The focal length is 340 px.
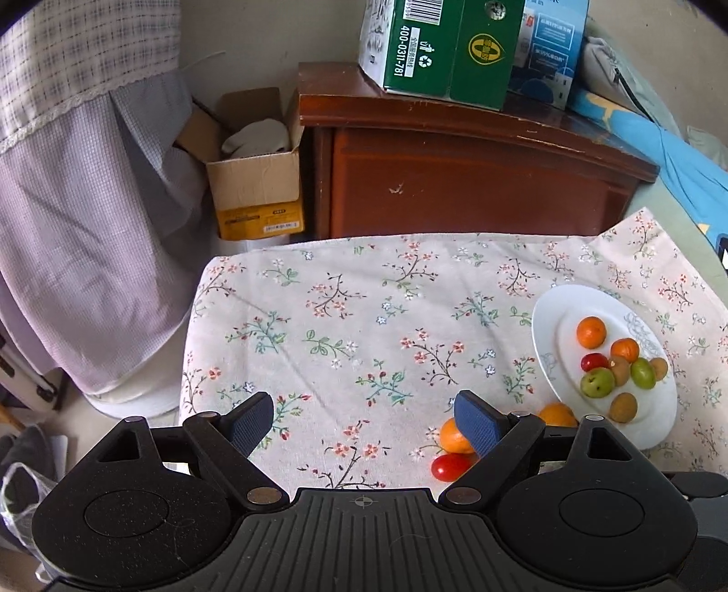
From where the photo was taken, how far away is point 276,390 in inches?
9.73

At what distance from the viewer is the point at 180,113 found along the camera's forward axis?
0.36 metres

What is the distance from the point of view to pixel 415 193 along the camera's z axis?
1.099ft

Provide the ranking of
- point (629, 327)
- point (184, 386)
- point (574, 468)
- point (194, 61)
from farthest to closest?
point (194, 61) > point (629, 327) > point (184, 386) > point (574, 468)

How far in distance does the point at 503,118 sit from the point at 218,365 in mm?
335

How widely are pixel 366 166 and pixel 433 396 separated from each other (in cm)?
21.6

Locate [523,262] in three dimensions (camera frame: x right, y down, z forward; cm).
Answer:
(18.5, -6.1, 36.5)

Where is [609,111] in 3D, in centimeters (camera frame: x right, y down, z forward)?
(41.5, -34.6, 38.8)

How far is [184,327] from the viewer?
471mm

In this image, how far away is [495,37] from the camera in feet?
0.67

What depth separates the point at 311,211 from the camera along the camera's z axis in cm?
48.7

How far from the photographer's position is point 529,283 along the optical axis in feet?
1.16

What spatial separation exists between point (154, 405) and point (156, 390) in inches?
1.87

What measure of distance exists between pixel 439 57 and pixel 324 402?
0.30 meters

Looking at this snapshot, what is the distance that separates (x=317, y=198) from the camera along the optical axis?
1.142 ft

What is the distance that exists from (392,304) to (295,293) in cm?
9.2

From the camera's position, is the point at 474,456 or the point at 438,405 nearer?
the point at 474,456

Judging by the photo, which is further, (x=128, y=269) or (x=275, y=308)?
(x=128, y=269)

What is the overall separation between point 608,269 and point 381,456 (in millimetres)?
410

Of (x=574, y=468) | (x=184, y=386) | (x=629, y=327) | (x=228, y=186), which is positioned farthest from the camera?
(x=228, y=186)

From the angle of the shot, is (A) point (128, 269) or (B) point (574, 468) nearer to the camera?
(B) point (574, 468)

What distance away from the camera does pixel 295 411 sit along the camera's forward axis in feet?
0.78

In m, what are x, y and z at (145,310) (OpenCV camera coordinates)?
(-0.308, -0.006, 0.405)
